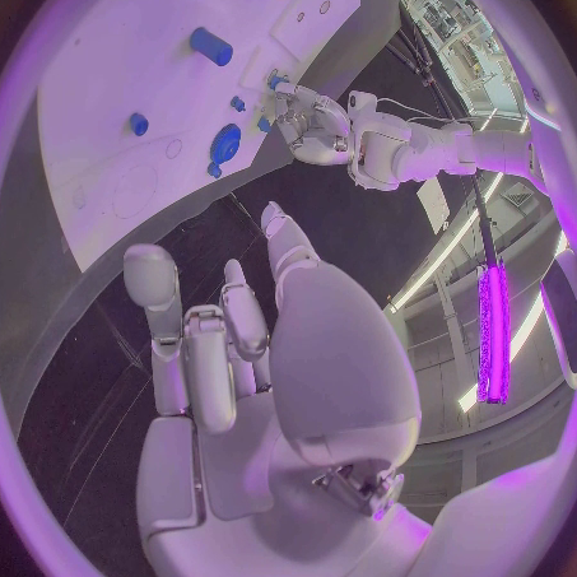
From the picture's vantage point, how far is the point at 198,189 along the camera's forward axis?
0.880 feet

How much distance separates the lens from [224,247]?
0.808 m

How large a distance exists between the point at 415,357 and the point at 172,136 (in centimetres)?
326.1

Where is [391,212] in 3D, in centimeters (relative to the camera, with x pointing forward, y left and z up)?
(94.3, -66.3, 39.3)

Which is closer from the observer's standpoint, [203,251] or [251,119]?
[251,119]

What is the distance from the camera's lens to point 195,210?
0.316 meters

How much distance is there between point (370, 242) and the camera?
100.6cm

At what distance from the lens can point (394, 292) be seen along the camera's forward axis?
3.517 feet

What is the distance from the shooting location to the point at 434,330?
7.162 ft

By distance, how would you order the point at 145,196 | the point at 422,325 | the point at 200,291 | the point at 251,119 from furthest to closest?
the point at 422,325, the point at 200,291, the point at 251,119, the point at 145,196

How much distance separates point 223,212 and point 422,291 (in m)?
2.924

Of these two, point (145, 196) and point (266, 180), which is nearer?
point (145, 196)

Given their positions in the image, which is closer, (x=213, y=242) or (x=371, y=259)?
(x=213, y=242)

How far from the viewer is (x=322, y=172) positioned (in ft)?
2.997

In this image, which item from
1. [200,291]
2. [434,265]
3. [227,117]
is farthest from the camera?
[434,265]

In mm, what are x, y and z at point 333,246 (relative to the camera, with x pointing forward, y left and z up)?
(1028, -277, 209)

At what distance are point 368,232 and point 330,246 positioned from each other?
260mm

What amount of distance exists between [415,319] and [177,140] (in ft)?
10.229

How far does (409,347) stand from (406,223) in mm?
2087

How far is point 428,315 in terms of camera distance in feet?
7.349

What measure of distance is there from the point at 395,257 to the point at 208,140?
1.170 m

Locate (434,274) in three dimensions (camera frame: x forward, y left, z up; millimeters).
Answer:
(2115, -2304, 177)

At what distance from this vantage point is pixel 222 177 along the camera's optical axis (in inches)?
12.65
